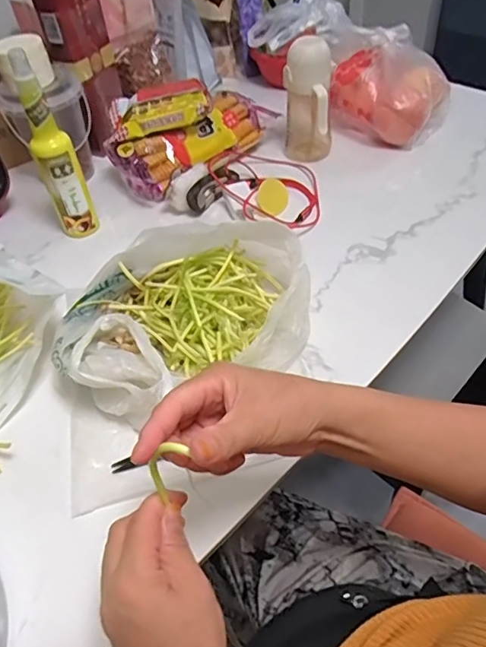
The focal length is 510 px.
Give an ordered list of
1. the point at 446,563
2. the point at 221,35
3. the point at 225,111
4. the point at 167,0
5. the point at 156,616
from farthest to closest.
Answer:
the point at 221,35, the point at 167,0, the point at 225,111, the point at 446,563, the point at 156,616

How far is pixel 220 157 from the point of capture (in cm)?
80.9

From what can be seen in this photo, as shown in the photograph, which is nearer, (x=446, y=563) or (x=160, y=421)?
(x=160, y=421)

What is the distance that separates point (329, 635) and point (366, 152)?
71.3cm

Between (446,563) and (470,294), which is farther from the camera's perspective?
(470,294)

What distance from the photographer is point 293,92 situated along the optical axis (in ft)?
2.513

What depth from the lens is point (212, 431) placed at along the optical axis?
0.954ft

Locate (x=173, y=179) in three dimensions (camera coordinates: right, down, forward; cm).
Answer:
(-9.8, -20.4, 72.2)

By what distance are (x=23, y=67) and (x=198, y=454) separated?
0.531 metres

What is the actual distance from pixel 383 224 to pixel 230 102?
1.070 feet

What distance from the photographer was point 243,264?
1.906 ft

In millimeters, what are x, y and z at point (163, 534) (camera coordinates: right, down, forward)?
(-49, 132, 315)

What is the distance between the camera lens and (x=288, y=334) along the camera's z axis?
0.534m

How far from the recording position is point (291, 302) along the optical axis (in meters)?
0.543

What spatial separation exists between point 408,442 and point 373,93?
638mm

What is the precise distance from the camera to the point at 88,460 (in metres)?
0.483

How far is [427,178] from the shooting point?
849 mm

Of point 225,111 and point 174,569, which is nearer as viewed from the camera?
point 174,569

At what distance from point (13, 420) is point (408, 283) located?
0.502m

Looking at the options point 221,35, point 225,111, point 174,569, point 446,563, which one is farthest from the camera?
point 221,35

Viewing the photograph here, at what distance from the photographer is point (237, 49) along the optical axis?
3.442ft

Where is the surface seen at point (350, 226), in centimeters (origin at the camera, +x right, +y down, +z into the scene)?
(18.7, -16.8, 88.1)

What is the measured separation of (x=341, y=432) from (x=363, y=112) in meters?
0.631
